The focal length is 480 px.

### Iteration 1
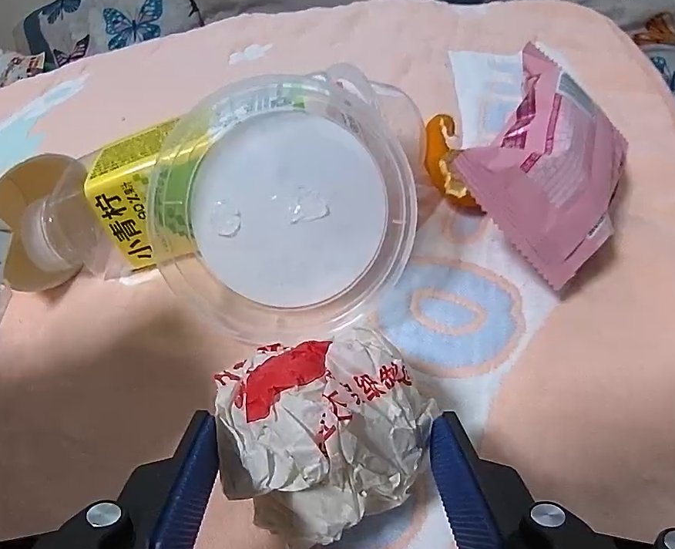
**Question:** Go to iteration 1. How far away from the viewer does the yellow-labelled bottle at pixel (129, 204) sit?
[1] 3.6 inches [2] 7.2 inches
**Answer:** 2


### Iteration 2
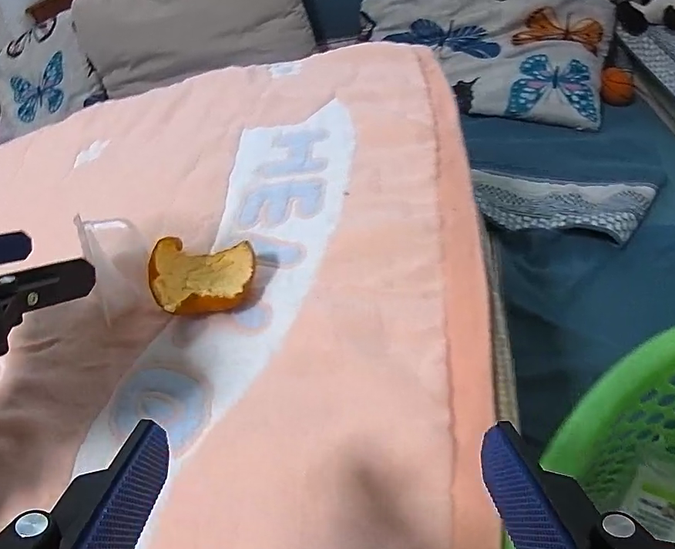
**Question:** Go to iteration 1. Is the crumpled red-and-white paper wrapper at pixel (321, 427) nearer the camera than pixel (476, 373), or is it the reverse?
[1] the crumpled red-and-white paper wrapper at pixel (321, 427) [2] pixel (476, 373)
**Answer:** 1

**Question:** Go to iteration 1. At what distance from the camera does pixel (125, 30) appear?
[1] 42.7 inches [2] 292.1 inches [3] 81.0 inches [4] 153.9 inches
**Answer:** 1

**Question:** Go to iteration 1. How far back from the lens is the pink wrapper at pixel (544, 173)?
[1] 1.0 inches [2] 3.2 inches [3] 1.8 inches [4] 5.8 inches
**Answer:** 4

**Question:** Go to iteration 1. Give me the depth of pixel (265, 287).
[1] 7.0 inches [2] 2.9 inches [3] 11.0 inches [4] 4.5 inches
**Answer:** 1

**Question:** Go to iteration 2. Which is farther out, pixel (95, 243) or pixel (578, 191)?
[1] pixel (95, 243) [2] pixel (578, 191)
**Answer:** 2

